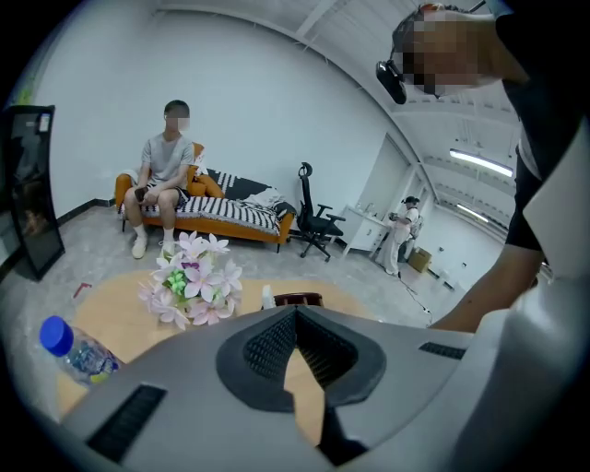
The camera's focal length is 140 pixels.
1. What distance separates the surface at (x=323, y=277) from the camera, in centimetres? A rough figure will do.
About 150 centimetres from the camera.
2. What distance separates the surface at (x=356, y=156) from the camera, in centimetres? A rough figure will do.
About 203 centimetres from the camera.
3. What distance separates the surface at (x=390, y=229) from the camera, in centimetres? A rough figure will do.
About 252 centimetres from the camera.
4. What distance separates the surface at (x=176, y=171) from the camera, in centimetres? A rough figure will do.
About 86 centimetres from the camera.
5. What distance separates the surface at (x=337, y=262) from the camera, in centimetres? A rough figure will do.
About 200 centimetres from the camera.
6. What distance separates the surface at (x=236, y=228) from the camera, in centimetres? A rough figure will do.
About 121 centimetres from the camera.
